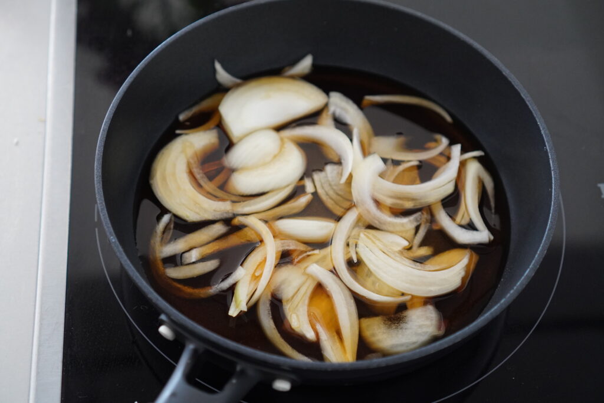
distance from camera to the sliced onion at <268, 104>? Roughly 437 millimetres from the viewpoint.
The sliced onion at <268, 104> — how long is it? It's about 53 millimetres long.
